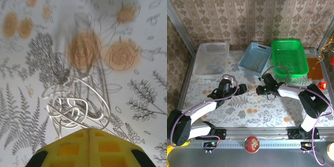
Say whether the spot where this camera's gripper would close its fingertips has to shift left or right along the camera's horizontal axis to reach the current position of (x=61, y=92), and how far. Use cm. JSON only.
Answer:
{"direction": "left", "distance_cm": 2.9}

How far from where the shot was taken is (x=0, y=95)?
0.22 metres

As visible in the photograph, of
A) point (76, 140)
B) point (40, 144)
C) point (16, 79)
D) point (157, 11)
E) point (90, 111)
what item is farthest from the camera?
point (16, 79)

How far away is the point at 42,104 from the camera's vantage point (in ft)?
0.56

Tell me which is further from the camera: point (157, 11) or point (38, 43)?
point (38, 43)

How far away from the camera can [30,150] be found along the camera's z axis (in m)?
0.18

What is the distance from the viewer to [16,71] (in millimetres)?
201

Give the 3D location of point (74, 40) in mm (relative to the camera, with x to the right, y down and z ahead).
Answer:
(-10, -47, 149)

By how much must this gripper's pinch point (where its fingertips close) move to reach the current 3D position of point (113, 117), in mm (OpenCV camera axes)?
(24, -4, 31)

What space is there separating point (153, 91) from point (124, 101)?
2.5cm

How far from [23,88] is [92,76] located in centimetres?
10.9

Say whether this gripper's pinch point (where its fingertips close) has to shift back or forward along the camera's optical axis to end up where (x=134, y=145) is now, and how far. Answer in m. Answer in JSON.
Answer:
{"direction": "back", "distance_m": 0.027}

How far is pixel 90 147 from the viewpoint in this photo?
0.07 meters

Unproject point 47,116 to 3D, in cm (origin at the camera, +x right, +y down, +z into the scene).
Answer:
(-4.4, 4.0, 16.7)

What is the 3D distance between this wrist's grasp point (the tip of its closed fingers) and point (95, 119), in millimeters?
39

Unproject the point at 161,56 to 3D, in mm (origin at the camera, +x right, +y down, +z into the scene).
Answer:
(62, -21, 105)

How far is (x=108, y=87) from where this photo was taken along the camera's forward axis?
127mm

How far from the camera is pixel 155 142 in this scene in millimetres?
105

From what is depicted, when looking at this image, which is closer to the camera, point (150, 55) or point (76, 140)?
point (76, 140)

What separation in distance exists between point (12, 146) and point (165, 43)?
0.754 ft

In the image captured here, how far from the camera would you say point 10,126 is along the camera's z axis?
0.670ft

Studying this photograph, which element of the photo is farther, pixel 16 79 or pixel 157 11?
pixel 16 79

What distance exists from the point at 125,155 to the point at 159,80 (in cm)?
7.1

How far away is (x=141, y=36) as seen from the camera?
0.11 meters

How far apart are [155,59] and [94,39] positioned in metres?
0.06

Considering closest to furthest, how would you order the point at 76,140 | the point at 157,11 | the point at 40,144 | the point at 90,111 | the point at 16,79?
the point at 76,140 < the point at 157,11 < the point at 90,111 < the point at 40,144 < the point at 16,79
